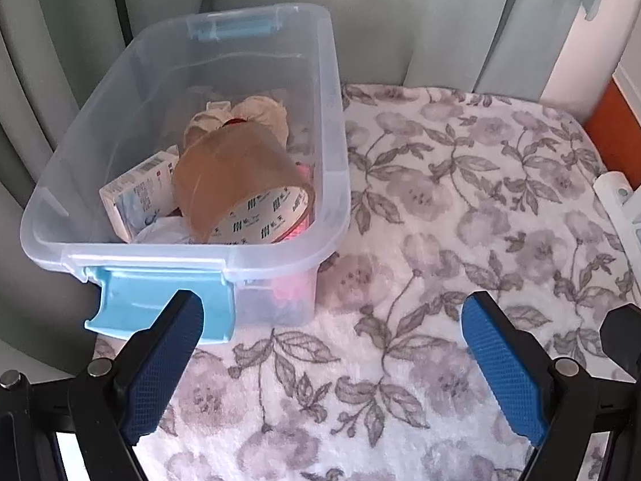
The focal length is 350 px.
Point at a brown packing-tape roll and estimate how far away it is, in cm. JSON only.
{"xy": [238, 186], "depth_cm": 19.8}
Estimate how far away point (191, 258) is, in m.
0.152
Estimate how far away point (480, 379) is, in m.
0.254
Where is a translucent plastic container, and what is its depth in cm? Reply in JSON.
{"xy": [279, 52], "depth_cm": 37.4}
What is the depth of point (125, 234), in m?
0.245
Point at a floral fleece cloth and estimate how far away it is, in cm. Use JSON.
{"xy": [359, 424], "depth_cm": 23.8}
